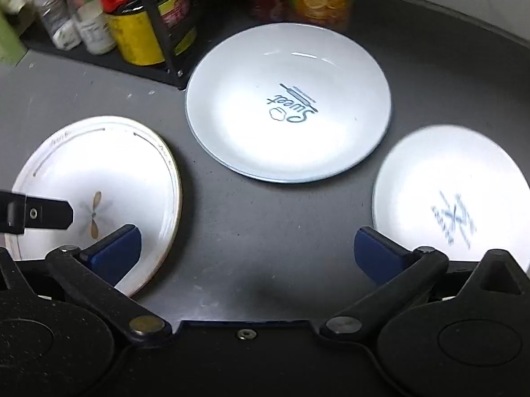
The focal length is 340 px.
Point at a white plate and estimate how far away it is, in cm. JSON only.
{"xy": [286, 103], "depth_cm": 33.9}
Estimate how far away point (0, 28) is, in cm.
39.9
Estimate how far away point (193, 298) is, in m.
0.254
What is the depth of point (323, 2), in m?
0.333
